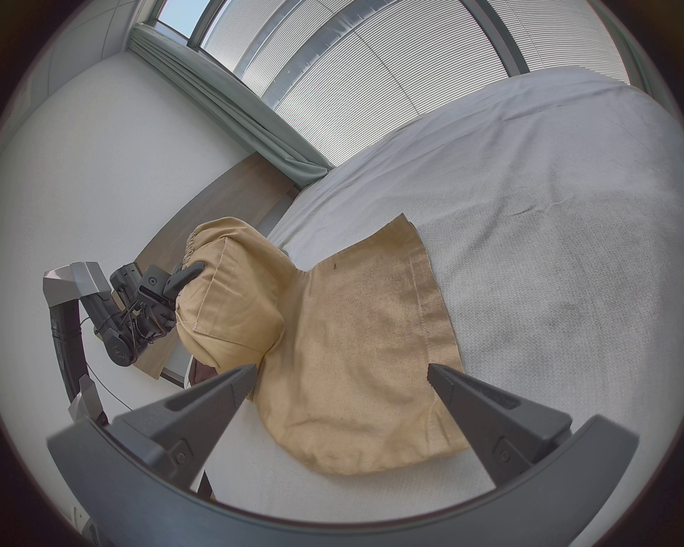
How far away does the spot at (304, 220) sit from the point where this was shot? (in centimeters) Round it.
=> 64 cm
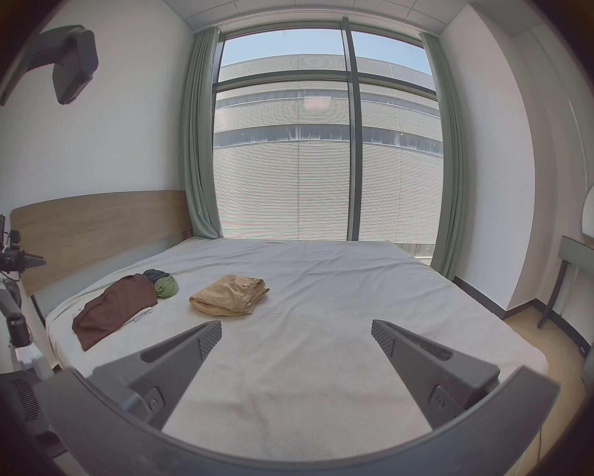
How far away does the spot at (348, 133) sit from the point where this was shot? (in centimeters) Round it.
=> 138 cm
